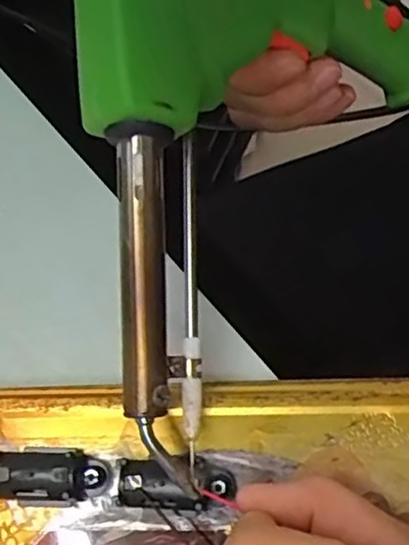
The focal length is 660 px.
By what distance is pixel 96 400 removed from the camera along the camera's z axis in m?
0.218

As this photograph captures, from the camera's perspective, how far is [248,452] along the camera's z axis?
207 mm

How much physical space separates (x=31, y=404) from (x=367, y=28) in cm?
18.3

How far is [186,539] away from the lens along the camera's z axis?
0.199 metres

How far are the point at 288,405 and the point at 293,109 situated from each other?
10.9 centimetres

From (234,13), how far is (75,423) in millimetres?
138

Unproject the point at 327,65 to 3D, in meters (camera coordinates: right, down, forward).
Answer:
(0.044, -0.072, 0.239)

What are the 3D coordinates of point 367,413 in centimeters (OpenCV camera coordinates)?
(5.3, 4.6, 20.9)

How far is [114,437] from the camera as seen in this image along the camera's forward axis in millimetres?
213

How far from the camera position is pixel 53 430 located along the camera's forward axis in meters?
0.216

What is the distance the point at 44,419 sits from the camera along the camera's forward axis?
217mm

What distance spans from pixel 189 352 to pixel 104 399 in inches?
1.53

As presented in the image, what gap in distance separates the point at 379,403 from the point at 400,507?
1.32 inches

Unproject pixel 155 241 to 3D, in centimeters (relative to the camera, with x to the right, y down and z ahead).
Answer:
(-1.3, -0.8, 19.0)

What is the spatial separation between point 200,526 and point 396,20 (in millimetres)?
198

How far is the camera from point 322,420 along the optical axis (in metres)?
0.210

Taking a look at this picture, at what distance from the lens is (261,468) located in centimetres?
20.5

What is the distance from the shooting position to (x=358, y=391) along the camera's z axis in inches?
8.34
